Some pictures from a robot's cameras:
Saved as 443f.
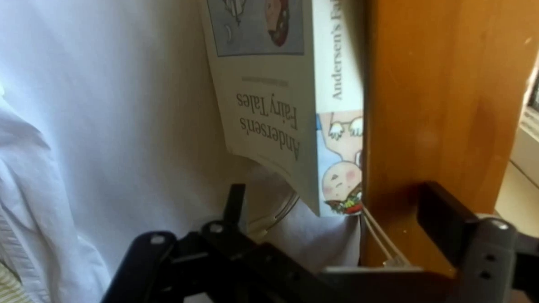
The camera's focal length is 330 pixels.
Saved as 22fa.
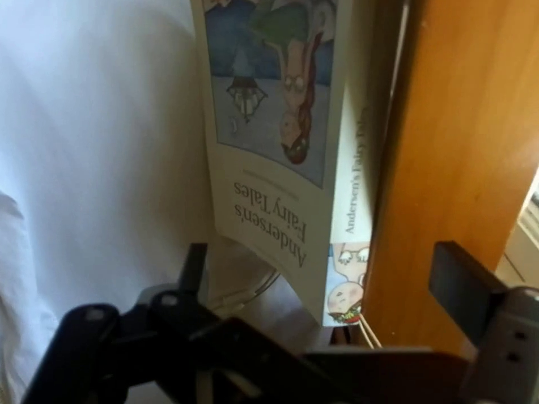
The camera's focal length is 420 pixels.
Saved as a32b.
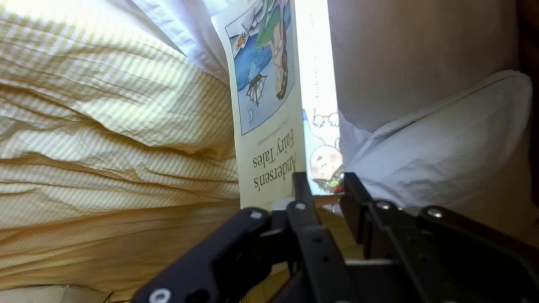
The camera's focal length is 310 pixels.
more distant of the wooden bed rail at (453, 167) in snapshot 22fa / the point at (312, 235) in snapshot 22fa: The point at (312, 235) in snapshot 22fa.
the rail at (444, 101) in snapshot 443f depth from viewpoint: 13.2 cm.
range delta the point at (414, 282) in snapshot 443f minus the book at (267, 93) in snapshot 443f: -9.3 cm.
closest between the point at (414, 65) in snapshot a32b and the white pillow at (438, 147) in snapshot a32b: The point at (414, 65) in snapshot a32b.
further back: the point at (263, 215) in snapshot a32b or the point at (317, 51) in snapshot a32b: The point at (317, 51) in snapshot a32b.
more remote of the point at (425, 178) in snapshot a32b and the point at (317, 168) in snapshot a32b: The point at (425, 178) in snapshot a32b.
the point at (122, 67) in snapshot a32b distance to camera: 34.1 cm.
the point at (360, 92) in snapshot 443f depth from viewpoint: 13.4 cm.
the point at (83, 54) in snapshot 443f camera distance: 23.6 cm.
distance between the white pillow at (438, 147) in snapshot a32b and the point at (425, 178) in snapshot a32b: 5.9 cm.
